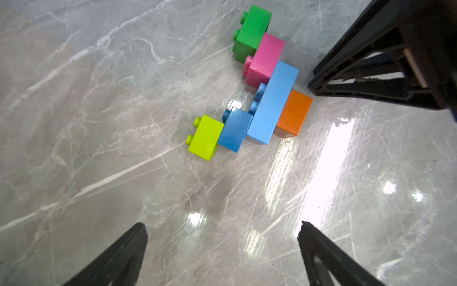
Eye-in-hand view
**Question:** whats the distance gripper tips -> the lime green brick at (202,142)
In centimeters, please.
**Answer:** 6.4 centimeters

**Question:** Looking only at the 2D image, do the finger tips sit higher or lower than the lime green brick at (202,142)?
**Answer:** lower

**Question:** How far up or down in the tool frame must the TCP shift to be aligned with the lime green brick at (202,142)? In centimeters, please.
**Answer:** up: 2.7 centimeters

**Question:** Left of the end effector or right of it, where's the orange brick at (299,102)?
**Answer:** right

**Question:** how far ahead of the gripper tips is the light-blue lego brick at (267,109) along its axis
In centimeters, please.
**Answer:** 6.6 centimeters

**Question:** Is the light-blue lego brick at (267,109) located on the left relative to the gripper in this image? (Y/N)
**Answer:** N

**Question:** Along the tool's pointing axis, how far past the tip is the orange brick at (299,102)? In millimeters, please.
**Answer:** 68 millimeters

